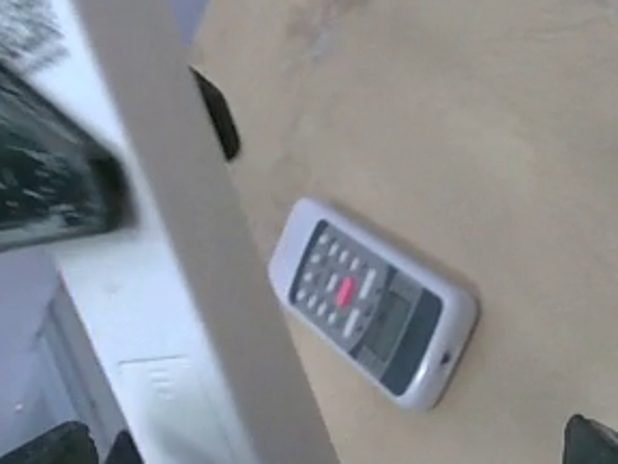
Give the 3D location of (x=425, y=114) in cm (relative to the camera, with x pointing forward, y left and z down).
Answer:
(39.2, -5.3, -5.2)

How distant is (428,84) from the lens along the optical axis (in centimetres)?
39.5

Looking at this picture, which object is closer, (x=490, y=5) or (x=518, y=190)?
(x=518, y=190)

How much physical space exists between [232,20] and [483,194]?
272 millimetres

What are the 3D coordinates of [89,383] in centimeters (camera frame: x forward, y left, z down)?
(61.7, 16.2, 11.1)

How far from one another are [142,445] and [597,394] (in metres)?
0.180

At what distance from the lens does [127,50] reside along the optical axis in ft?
0.448

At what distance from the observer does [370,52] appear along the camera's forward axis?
0.437m

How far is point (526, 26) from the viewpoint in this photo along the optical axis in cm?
35.4

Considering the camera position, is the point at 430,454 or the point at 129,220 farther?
the point at 430,454

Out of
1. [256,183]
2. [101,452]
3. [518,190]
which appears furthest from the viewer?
[101,452]

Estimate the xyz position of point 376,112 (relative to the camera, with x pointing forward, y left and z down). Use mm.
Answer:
(421, -33, -57)

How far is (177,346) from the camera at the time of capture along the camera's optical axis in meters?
0.146

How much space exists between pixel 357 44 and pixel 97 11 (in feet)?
1.066

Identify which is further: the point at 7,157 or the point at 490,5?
the point at 490,5

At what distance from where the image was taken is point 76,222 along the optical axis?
0.457 ft

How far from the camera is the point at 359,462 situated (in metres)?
0.373

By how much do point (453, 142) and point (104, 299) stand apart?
0.245 meters

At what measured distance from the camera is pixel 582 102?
322mm

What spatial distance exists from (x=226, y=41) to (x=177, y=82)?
43.3cm

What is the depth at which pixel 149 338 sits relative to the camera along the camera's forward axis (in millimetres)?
151

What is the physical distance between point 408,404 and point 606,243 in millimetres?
100

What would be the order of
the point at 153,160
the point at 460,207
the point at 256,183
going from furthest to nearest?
1. the point at 256,183
2. the point at 460,207
3. the point at 153,160
